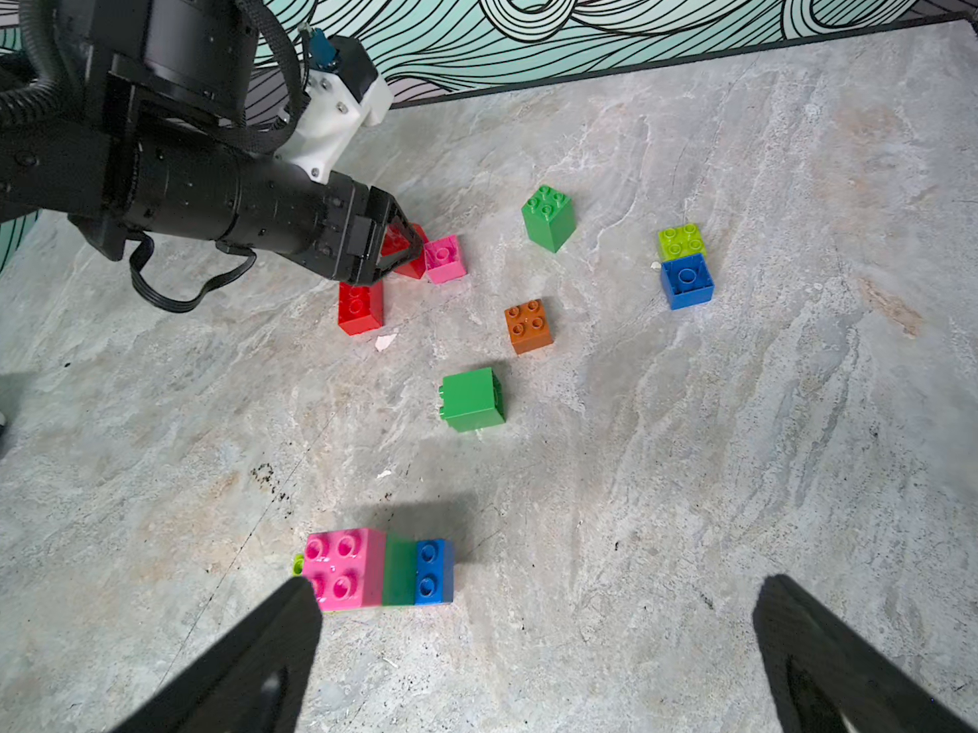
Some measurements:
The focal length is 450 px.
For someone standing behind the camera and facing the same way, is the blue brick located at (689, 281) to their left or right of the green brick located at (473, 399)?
Right.
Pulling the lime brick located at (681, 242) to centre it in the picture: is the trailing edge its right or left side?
Right.
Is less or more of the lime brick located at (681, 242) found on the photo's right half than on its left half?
More.
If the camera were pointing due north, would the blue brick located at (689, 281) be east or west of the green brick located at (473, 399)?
East.
